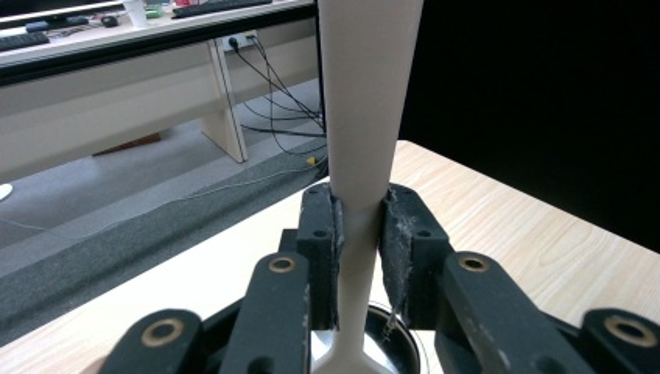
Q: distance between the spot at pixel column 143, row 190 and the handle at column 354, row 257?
About 1551 mm apart.
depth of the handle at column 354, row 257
115 mm, roughly.
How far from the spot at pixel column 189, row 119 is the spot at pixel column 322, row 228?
Straight line: 1395 mm.
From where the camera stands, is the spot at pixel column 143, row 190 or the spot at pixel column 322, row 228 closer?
the spot at pixel column 322, row 228
